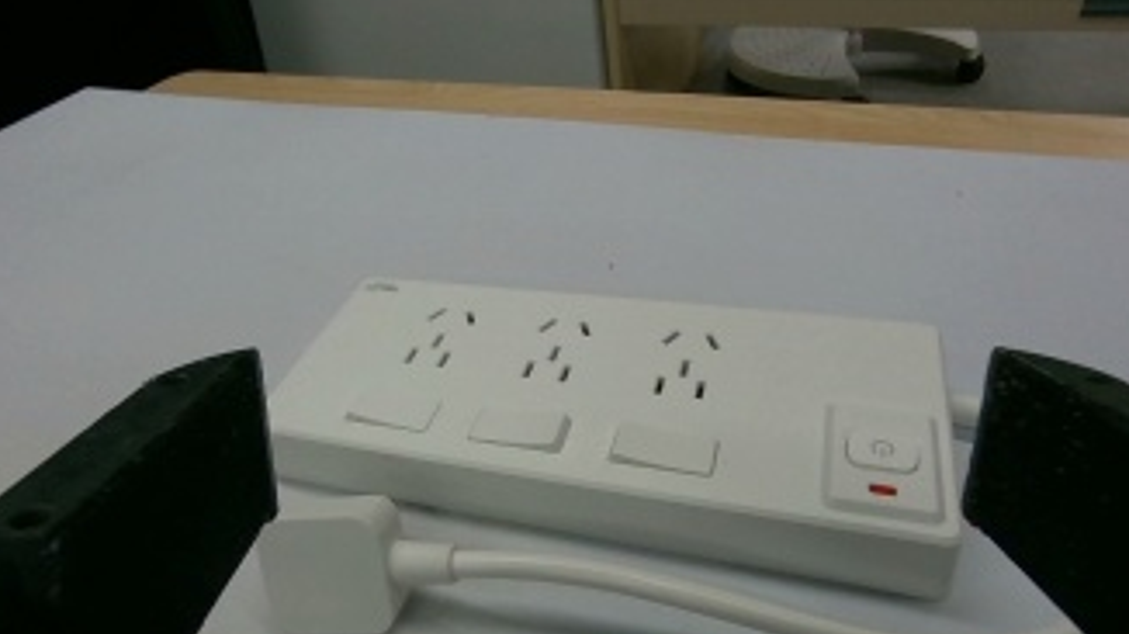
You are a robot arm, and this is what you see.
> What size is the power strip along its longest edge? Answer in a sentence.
The physical length of the power strip comes to roughly 209 mm.
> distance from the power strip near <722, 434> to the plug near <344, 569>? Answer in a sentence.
As the crow flies, the power strip near <722, 434> to the plug near <344, 569> is 110 mm.
